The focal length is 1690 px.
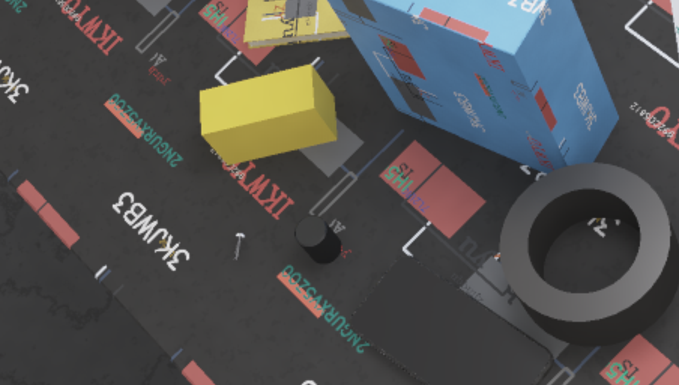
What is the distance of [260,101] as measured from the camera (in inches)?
49.46

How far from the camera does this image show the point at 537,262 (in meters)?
1.163

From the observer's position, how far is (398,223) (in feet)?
4.051

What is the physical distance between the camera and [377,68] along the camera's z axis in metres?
1.211

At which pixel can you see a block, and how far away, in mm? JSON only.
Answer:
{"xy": [268, 115], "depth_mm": 1249}

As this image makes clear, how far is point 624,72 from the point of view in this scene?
1.226 metres

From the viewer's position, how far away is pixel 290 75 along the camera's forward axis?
1.257 metres
